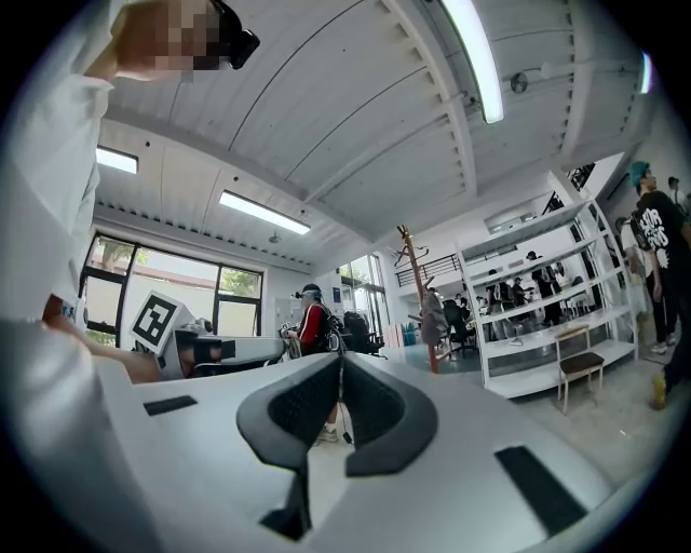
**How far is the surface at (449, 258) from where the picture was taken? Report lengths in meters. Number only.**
7.221

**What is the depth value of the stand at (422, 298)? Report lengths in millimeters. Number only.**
820

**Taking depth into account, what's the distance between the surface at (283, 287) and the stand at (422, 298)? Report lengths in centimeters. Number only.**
345.2

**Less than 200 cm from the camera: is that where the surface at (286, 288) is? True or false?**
false

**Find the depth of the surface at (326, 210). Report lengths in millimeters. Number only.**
2282

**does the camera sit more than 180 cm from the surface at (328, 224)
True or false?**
true

